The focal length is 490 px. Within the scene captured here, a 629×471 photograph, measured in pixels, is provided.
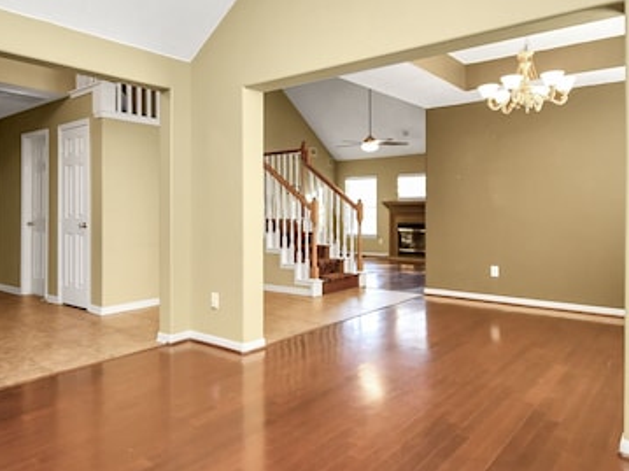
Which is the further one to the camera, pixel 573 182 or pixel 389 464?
pixel 573 182

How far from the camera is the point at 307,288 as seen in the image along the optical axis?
6.71m

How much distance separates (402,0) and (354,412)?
251 centimetres

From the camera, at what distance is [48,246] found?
605cm

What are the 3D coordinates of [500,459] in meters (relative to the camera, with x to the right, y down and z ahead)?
(0.85, 1.03, 2.44)

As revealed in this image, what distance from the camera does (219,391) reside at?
317cm

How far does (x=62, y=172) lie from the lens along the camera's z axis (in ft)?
19.0

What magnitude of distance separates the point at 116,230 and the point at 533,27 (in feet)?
14.9

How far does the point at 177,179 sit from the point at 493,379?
9.64 ft

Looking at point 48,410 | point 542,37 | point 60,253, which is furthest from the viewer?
point 60,253

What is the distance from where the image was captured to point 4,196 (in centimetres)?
673

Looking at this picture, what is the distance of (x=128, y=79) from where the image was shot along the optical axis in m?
3.78

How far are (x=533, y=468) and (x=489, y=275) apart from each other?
13.7ft

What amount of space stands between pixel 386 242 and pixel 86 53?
9.04 meters

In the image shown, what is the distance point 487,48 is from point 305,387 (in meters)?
3.96

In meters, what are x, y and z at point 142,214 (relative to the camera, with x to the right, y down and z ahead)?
(-2.08, -0.26, 5.69)

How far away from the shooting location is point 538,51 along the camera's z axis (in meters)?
5.54

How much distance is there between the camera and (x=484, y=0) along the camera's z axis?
2734 millimetres

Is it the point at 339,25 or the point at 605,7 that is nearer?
the point at 605,7

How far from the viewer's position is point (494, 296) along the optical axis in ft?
20.6

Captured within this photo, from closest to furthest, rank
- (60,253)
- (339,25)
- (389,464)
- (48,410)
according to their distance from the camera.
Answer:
(389,464), (48,410), (339,25), (60,253)

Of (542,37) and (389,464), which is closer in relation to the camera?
(389,464)

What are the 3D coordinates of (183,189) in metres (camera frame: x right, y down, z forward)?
(-1.20, -0.42, 4.29)
